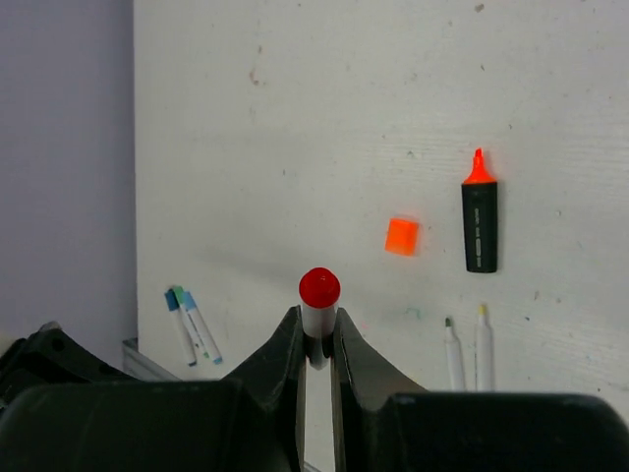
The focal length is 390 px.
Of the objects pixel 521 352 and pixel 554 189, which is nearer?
pixel 554 189

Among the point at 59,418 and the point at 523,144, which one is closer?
the point at 59,418

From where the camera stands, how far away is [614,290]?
0.869 ft

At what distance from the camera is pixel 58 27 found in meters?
0.584

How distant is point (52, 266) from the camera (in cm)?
62.9

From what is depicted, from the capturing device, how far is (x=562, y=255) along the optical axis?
0.283 metres

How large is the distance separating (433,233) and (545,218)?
0.089 metres

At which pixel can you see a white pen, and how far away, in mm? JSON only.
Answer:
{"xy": [319, 295], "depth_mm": 106}

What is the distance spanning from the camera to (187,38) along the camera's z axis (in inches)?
21.29

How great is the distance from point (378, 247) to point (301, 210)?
0.346ft

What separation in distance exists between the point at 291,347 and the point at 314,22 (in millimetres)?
393

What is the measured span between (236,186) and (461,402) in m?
0.485

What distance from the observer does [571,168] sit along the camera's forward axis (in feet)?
0.902

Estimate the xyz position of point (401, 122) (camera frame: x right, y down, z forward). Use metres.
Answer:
(0.072, -0.109, 0.352)

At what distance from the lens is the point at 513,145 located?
0.974 ft

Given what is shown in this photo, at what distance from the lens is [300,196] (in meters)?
0.433

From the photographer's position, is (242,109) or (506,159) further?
(242,109)

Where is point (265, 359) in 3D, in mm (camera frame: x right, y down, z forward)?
(-15, 31, 102)
